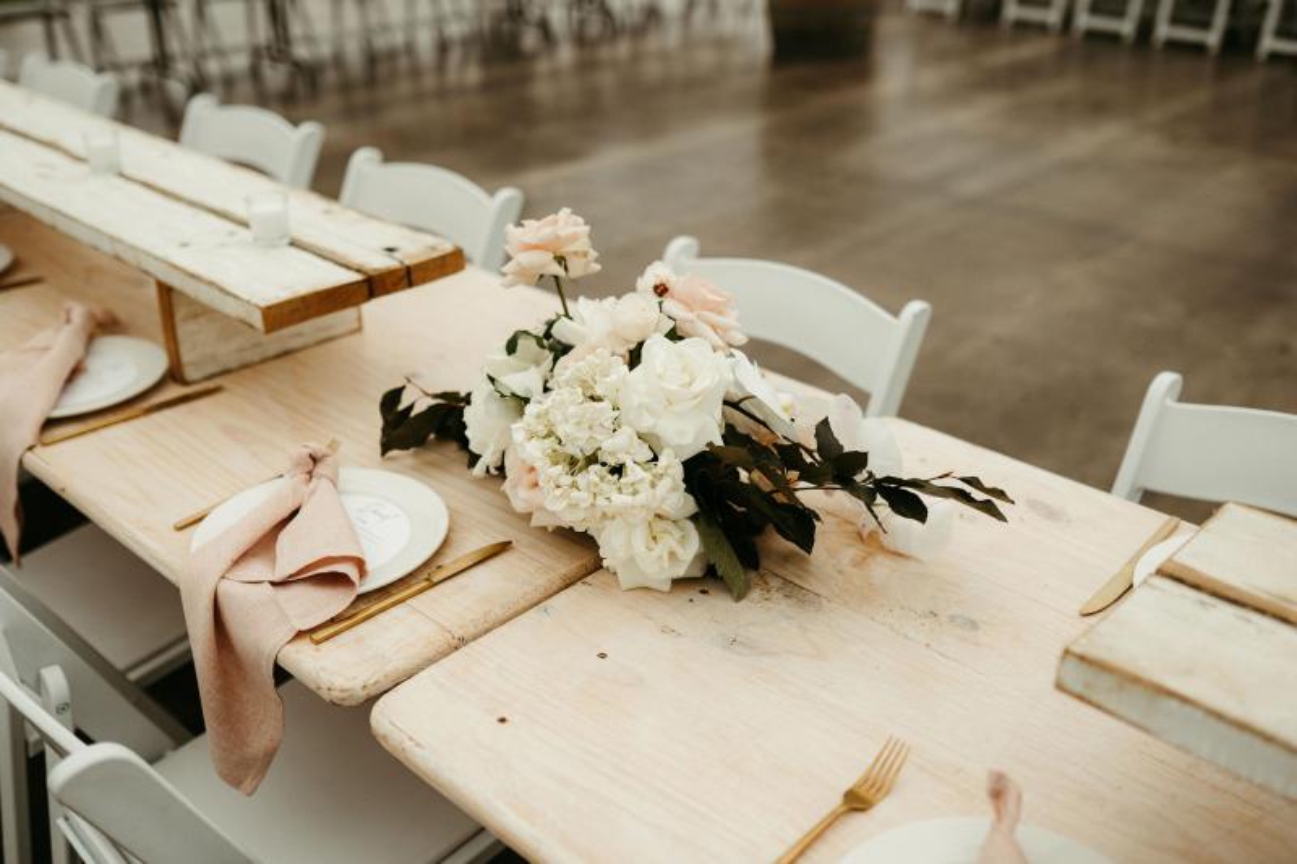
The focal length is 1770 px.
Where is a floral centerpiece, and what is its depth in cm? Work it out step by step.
Location: (662, 428)
Opposite edges: (404, 384), (1002, 516)
Size in the image = √((1002 - 404)² + (516 - 384)²) = 612 px
Real size ≈ 62.0 cm
Distance = focal length × real size / size in the image = 1770 × 62.0 / 612 = 179.3 cm
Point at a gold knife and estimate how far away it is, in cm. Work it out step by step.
Location: (409, 590)
Opposite edges: (312, 641), (511, 540)
Size in the image = √((511 - 312)² + (641 - 540)²) = 223 px
Real size ≈ 22.9 cm
Distance = focal length × real size / size in the image = 1770 × 22.9 / 223 = 181.8 cm
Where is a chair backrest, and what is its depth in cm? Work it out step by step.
Location: (819, 321)
Opposite edges: (667, 247), (913, 367)
Size in the image = √((913 - 667)² + (367 - 247)²) = 274 px
Real size ≈ 36.7 cm
Distance = focal length × real size / size in the image = 1770 × 36.7 / 274 = 237.1 cm
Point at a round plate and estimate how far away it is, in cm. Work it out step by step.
Location: (375, 521)
Opposite edges: (213, 511), (449, 524)
Size in the image = √((449 - 213)² + (524 - 511)²) = 236 px
Real size ≈ 25.6 cm
Distance = focal length × real size / size in the image = 1770 × 25.6 / 236 = 192.0 cm
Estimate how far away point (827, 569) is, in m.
1.851
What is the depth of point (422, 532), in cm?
188.9
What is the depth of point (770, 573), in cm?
184.8
